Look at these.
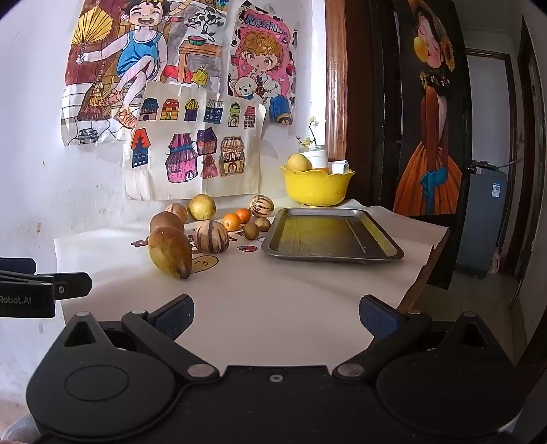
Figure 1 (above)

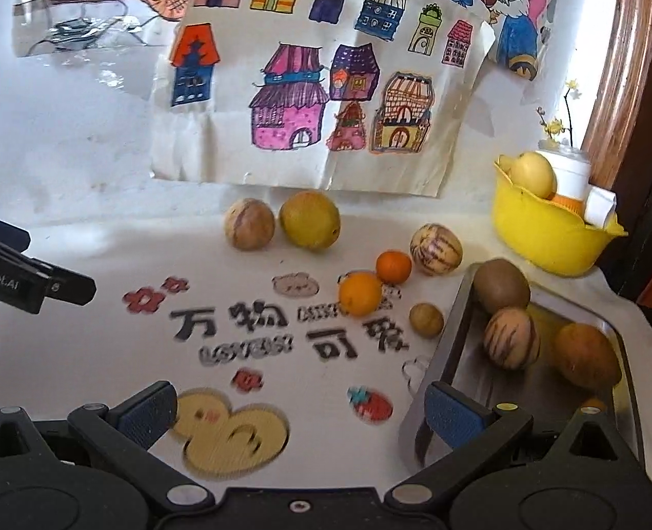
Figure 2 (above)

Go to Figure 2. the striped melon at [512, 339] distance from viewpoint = 26.6 cm.
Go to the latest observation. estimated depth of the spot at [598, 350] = 25.1 cm.
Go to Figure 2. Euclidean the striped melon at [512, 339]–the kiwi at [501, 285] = 7.2 cm.
